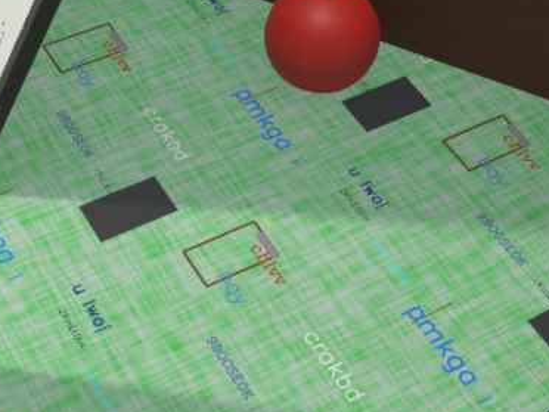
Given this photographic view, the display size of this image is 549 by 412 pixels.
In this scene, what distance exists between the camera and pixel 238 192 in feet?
2.092

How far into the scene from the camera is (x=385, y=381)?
57.9 cm

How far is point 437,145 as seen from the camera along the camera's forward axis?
67.2cm

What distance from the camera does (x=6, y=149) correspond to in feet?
2.095
